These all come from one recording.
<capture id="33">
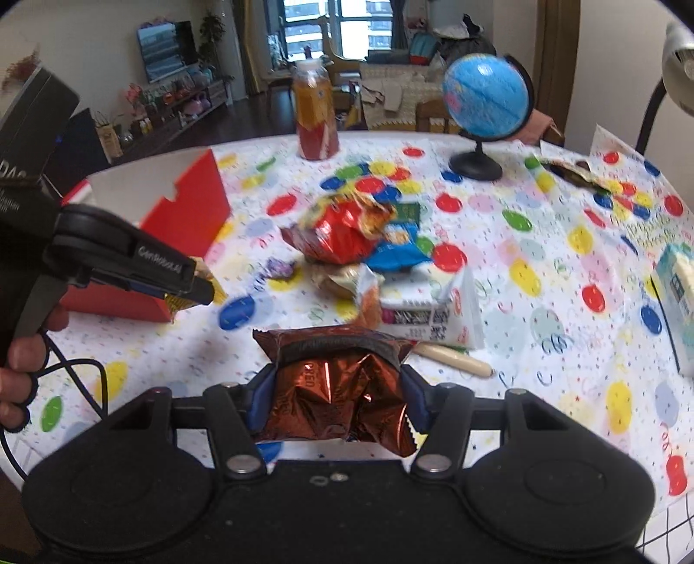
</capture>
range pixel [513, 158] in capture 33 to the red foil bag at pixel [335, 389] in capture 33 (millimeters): 585
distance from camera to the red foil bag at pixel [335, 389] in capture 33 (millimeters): 127
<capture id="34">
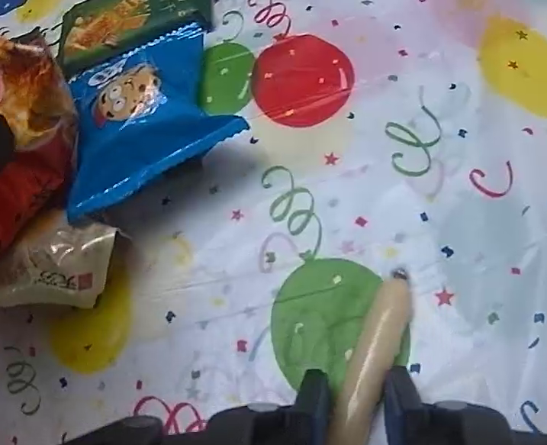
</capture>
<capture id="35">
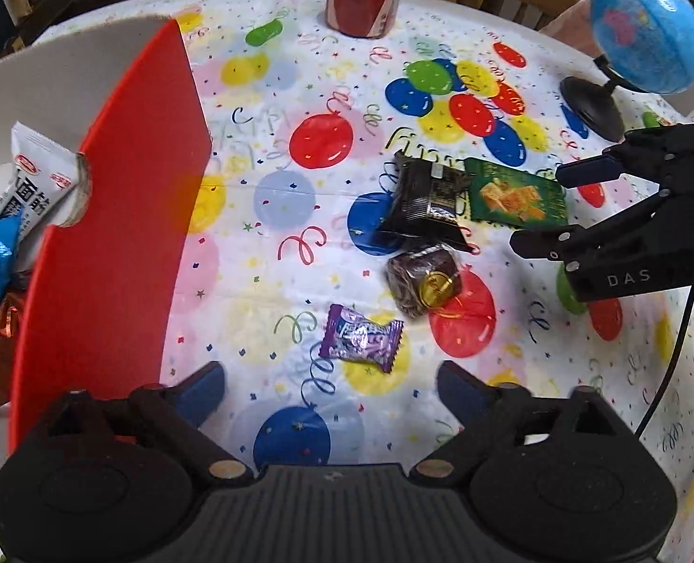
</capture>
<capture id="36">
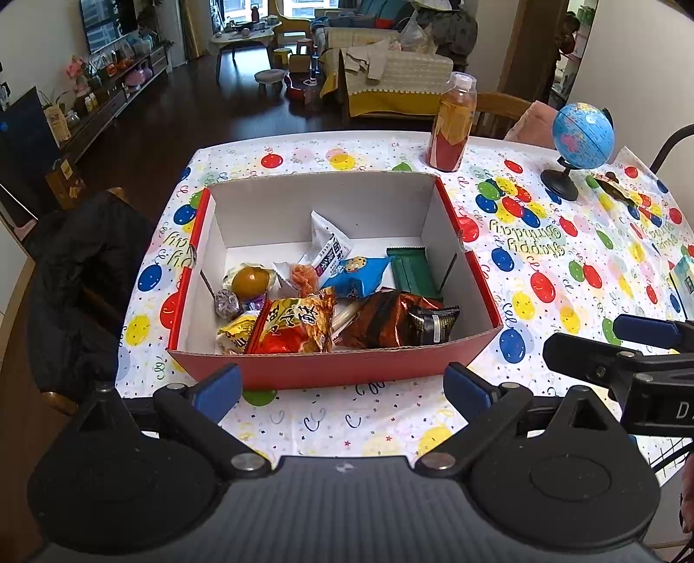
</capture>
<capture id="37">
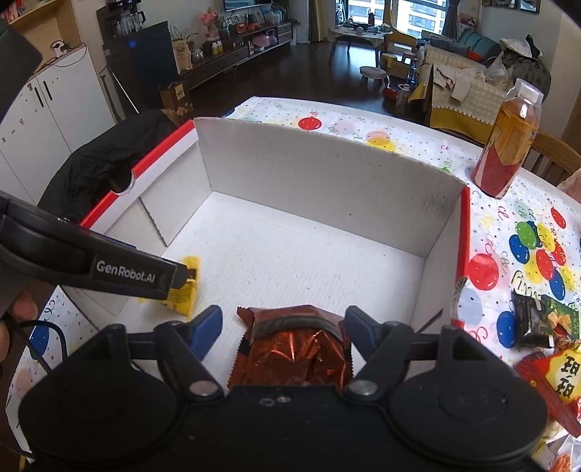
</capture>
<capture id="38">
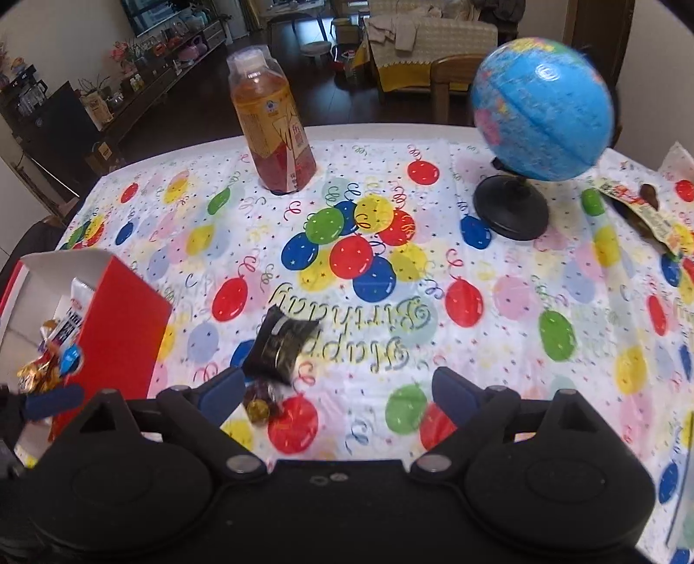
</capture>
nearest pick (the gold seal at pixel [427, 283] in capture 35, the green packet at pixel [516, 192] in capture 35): gold seal
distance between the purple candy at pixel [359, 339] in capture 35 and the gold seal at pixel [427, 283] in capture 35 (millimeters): 45
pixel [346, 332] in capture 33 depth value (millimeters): 136
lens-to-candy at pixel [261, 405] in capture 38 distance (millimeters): 249
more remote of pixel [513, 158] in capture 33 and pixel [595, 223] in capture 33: pixel [513, 158] in capture 33
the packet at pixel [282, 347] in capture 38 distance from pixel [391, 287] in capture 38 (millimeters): 118
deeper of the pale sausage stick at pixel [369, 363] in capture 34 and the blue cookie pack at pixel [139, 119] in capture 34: blue cookie pack
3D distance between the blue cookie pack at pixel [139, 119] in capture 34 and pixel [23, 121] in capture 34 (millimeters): 41
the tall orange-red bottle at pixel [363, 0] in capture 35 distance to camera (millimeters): 245
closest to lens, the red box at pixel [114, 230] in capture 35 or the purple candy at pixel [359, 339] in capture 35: red box
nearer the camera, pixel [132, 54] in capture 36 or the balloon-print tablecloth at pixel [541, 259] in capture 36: balloon-print tablecloth at pixel [541, 259] in capture 36
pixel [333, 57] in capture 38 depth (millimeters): 2256
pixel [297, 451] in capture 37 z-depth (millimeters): 39
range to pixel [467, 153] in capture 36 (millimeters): 605
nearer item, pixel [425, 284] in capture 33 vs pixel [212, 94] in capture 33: pixel [425, 284] in capture 33
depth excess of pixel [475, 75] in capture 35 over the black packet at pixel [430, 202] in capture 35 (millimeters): 95
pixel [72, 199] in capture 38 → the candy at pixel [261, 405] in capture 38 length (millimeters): 2474
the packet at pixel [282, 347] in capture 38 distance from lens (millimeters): 268
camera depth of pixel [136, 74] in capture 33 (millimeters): 2262
